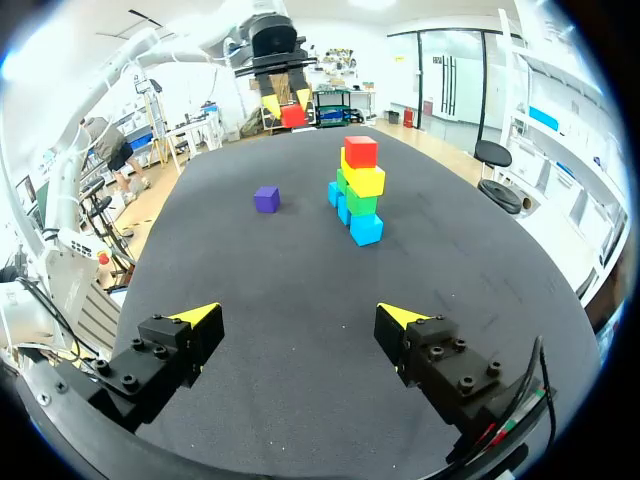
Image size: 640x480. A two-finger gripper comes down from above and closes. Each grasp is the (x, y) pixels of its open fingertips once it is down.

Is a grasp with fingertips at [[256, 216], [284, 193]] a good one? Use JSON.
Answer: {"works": true}

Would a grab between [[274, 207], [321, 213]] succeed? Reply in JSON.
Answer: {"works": false, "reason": "finger_hits_object"}

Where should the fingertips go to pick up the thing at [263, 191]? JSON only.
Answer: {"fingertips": [[249, 201], [290, 206]]}

